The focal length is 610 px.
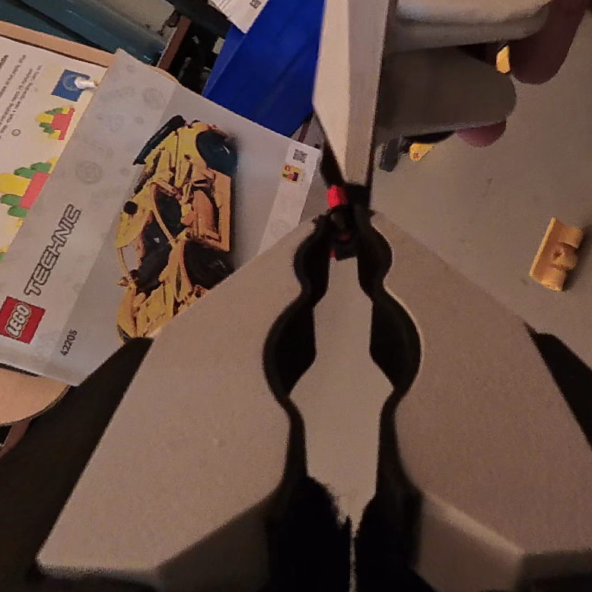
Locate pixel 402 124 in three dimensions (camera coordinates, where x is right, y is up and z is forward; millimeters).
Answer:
(34, 54, 185)

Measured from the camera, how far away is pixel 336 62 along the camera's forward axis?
0.151 metres

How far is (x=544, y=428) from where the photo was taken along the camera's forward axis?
0.255 ft

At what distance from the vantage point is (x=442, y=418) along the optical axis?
80 millimetres

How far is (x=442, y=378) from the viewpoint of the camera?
0.087 m

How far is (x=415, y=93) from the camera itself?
188 millimetres

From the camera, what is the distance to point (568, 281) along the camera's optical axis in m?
0.219

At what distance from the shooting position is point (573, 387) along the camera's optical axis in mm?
83

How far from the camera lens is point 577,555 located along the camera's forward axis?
0.063 m

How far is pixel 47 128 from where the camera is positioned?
54.7 centimetres
